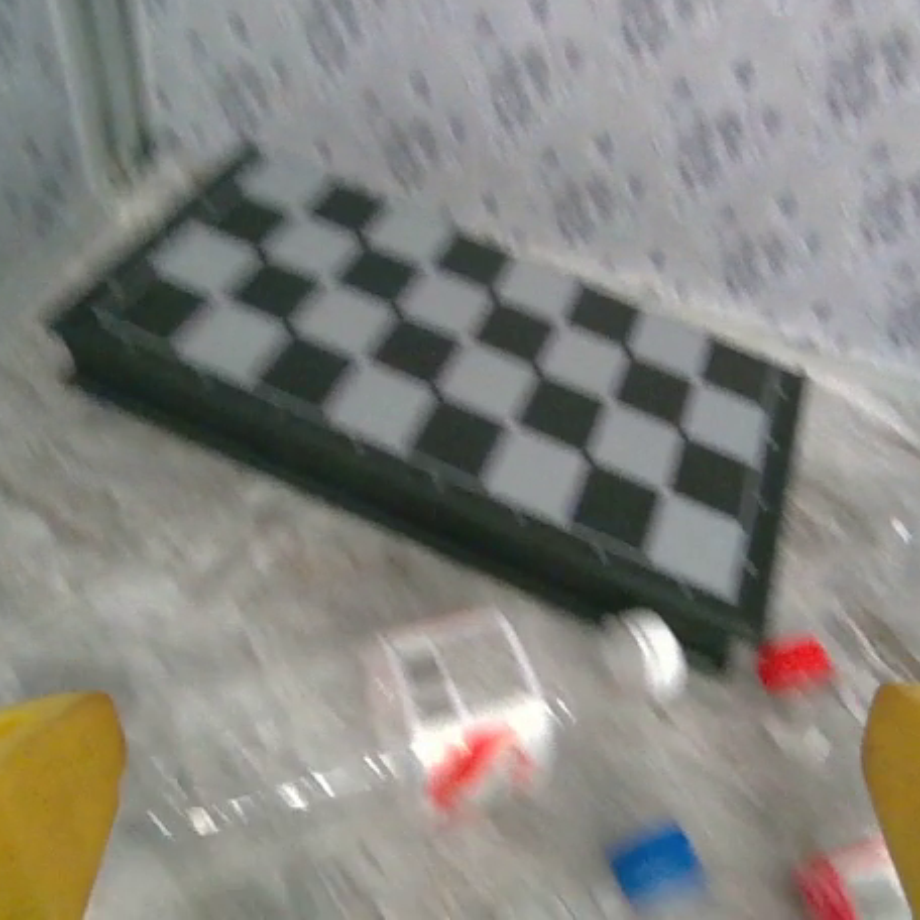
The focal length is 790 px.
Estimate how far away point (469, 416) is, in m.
0.379
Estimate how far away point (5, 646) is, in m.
0.315
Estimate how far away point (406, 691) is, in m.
0.274
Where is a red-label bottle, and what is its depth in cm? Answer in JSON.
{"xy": [469, 709], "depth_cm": 27.3}
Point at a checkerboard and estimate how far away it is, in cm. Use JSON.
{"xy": [448, 376], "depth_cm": 39.2}
